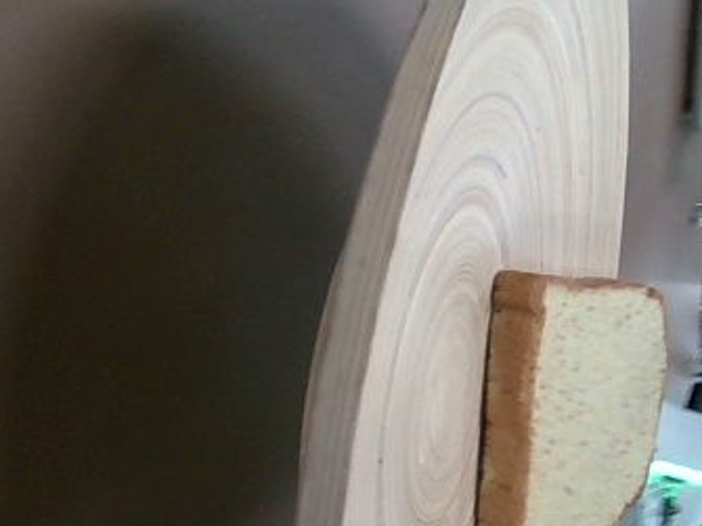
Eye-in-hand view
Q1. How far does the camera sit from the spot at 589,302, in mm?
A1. 243

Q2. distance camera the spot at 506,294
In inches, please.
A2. 8.9

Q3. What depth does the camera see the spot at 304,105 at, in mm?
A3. 276

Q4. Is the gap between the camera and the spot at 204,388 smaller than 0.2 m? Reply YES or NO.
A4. NO

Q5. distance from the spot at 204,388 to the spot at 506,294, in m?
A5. 0.093

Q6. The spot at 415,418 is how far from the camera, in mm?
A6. 188

